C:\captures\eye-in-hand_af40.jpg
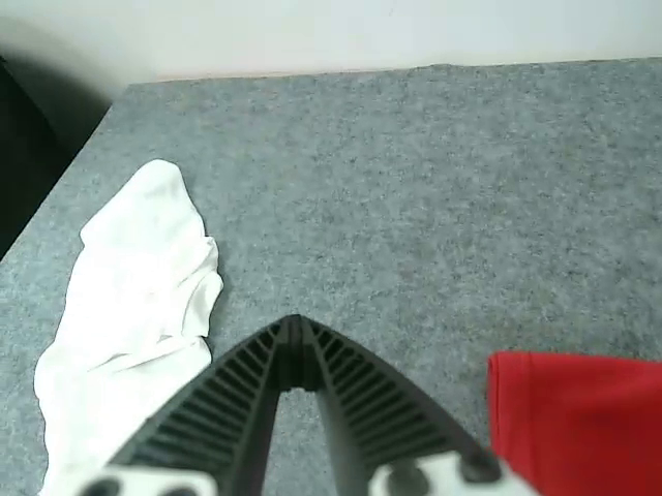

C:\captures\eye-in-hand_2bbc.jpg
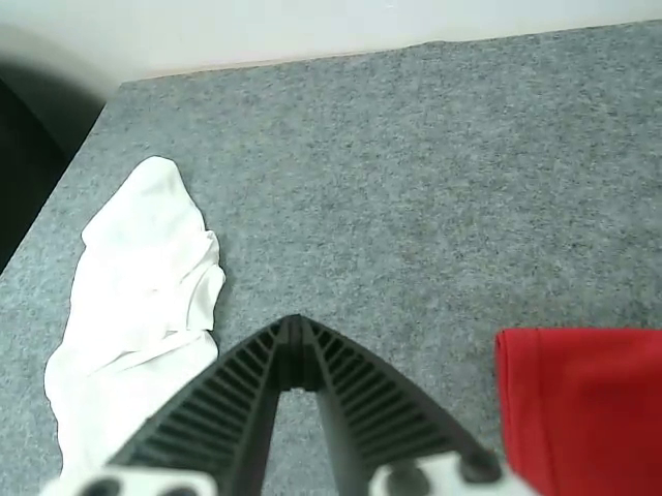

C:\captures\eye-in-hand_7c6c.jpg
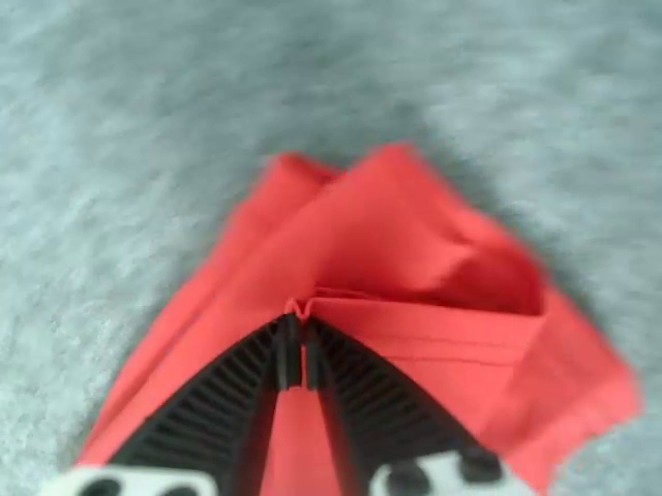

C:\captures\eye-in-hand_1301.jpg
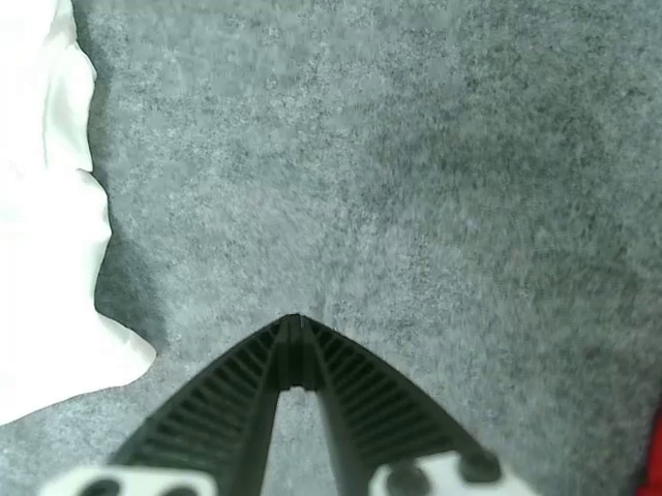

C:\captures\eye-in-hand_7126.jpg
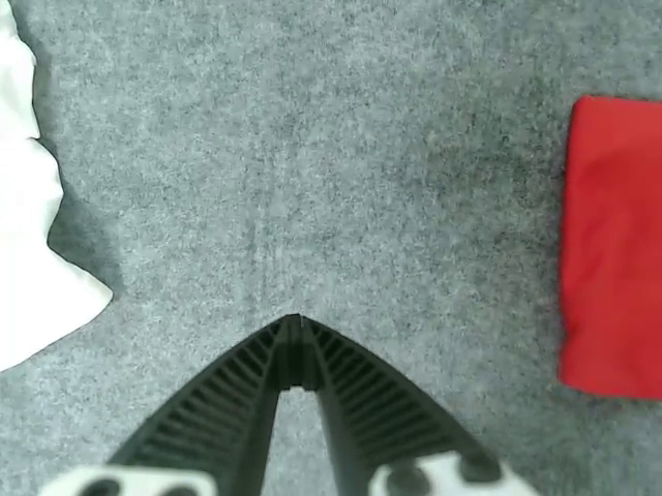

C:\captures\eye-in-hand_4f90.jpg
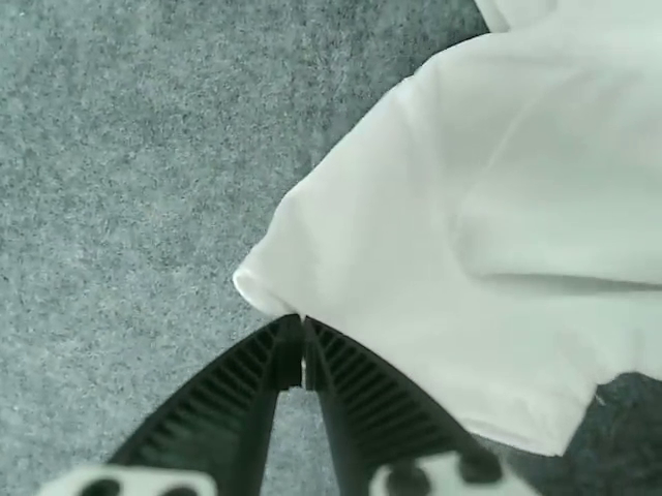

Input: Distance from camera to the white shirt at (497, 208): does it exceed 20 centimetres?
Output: No
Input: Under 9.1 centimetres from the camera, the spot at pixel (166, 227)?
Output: No
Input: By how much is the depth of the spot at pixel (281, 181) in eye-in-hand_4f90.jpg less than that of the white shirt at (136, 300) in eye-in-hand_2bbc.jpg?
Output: 16.1 centimetres
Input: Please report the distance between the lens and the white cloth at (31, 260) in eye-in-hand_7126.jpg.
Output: 23.9 centimetres
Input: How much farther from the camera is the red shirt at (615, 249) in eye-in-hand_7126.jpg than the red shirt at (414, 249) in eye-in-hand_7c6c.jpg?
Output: 10.9 centimetres
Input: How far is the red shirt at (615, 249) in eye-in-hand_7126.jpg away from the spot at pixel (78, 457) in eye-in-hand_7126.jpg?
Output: 32.0 centimetres
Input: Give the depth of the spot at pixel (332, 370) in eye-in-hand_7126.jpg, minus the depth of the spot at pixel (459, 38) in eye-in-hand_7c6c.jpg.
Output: -3.0 centimetres
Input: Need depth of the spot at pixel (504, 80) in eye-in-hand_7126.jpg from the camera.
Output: 24.6 centimetres
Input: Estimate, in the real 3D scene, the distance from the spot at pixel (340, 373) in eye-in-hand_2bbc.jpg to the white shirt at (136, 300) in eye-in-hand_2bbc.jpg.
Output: 29.0 centimetres
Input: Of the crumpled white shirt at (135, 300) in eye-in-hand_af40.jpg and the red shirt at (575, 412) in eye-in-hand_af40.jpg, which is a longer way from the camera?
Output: The crumpled white shirt
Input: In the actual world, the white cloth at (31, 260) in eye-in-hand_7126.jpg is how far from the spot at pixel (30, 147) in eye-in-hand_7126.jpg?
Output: 6.2 centimetres
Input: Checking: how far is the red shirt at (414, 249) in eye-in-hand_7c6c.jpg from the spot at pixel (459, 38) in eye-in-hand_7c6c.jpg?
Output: 6.3 centimetres
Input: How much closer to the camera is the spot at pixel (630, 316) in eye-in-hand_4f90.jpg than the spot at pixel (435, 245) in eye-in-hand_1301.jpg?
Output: 5.3 centimetres
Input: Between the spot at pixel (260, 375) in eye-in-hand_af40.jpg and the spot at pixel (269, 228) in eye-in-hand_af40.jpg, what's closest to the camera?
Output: The spot at pixel (260, 375) in eye-in-hand_af40.jpg
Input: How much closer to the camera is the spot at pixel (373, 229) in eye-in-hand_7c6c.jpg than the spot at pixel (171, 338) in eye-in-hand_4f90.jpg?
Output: 8.3 centimetres
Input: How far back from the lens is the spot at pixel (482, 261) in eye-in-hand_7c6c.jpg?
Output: 13.3 centimetres
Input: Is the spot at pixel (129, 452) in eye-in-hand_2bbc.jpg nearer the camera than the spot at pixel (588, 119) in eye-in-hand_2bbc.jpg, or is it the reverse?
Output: The spot at pixel (129, 452) in eye-in-hand_2bbc.jpg
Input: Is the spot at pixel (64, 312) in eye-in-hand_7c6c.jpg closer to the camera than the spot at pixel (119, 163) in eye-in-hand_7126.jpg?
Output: Yes
